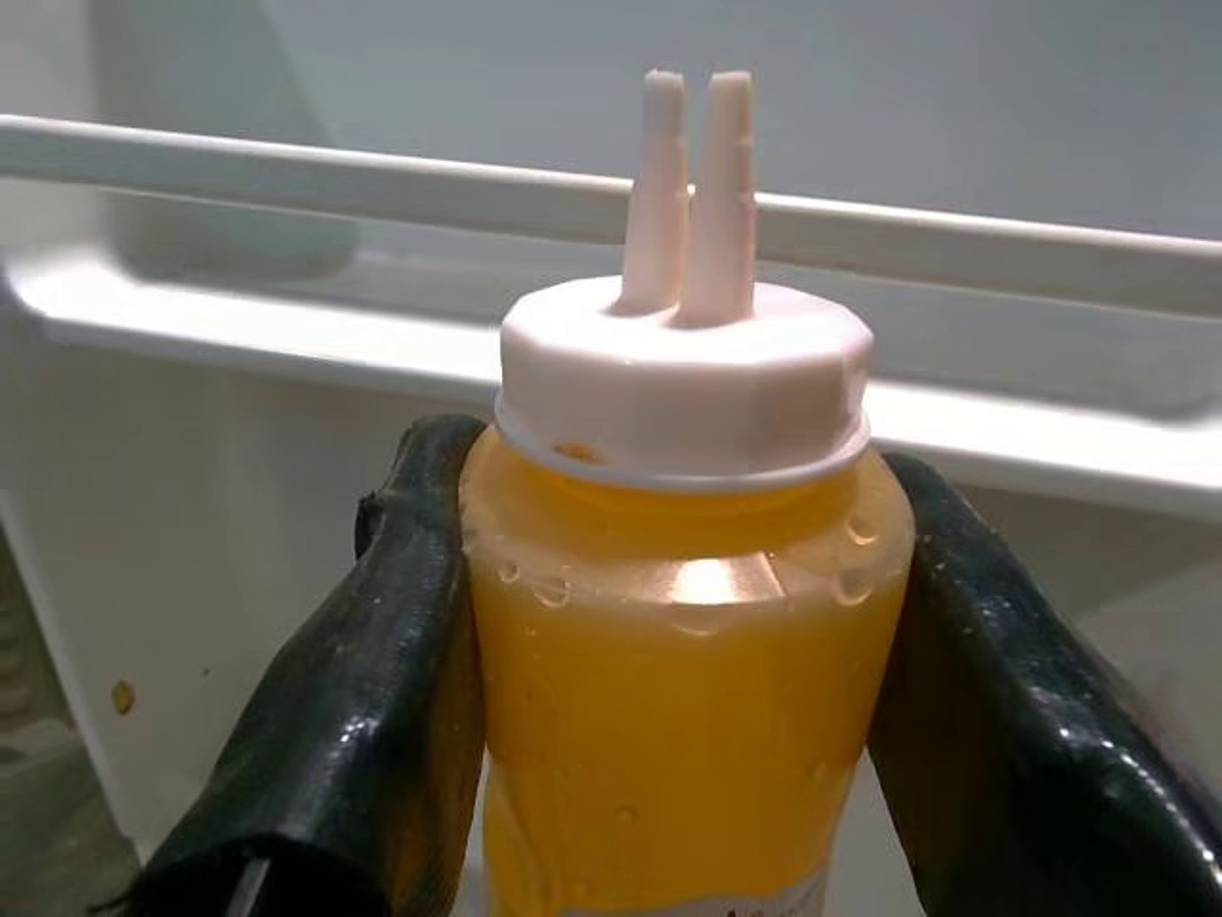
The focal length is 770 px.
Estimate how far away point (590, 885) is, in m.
0.07
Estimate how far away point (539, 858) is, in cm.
7.7
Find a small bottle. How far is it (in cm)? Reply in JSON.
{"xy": [690, 524], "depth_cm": 6.2}
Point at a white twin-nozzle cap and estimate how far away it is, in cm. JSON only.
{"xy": [680, 373], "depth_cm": 5.7}
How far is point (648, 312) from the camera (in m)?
0.07
